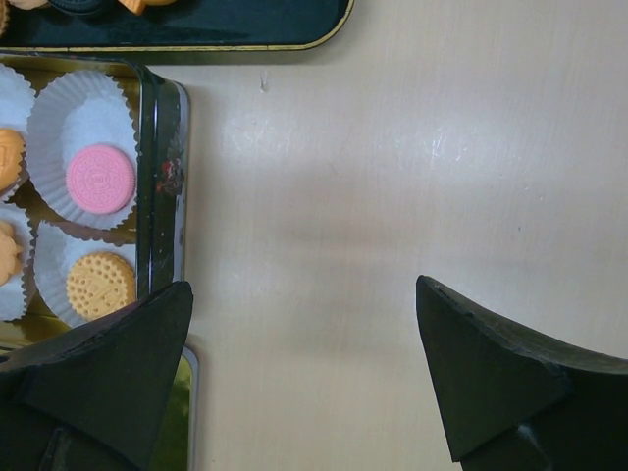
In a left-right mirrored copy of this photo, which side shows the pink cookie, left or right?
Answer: right
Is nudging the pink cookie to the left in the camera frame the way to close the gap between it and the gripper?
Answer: no
